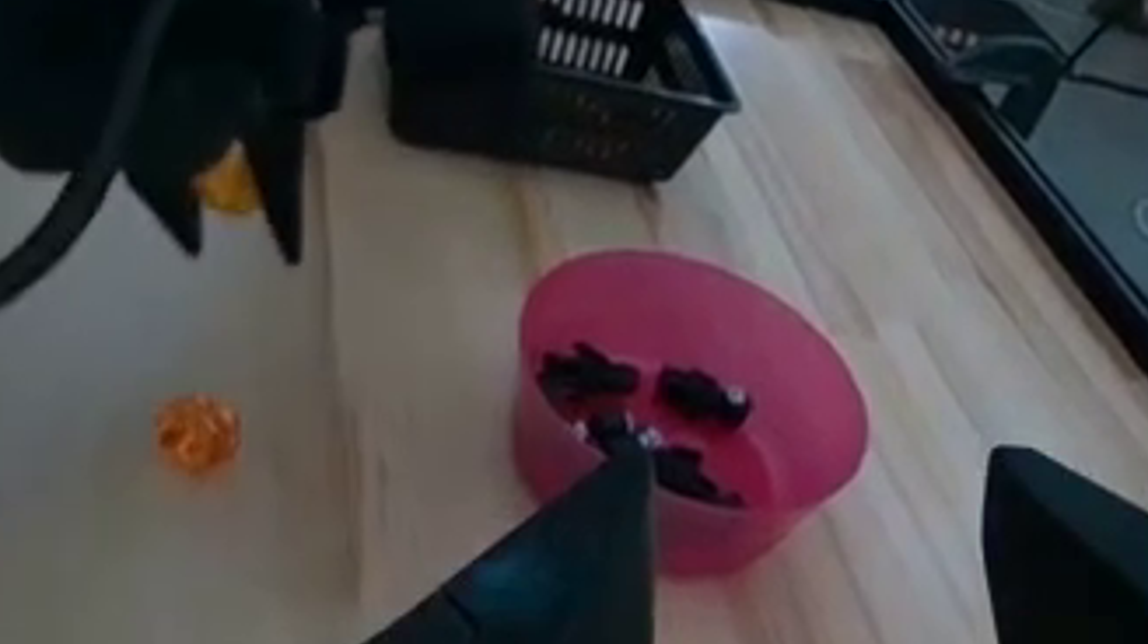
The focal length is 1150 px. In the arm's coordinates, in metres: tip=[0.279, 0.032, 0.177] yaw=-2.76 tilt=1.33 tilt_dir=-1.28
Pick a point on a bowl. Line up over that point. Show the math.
Bowl: at (782, 453)
Spot straight below the gripper: below the image
Gap right in the image ~ 0.083 m
Gap up in the image ~ 0.221 m
Image right, in the arm's axes = (cos(yaw), sin(yaw)) = (cos(-2.76), sin(-2.76)) = (-0.928, -0.372)
Image up, in the arm's axes = (-sin(yaw), cos(yaw)) = (0.372, -0.928)
Move = gap right * image right + gap up * image up = 0.083 * (-0.928, -0.372) + 0.221 * (0.372, -0.928) = (0.005, -0.236) m
New position = tip + move = (0.279, 0.032) + (0.005, -0.236) = (0.284, -0.204) m
Length of the move = sqrt(0.005**2 + (-0.236)**2) = 0.236 m
Lined up before the move (within 0.02 m)? 0.236 >= 0.02, so no
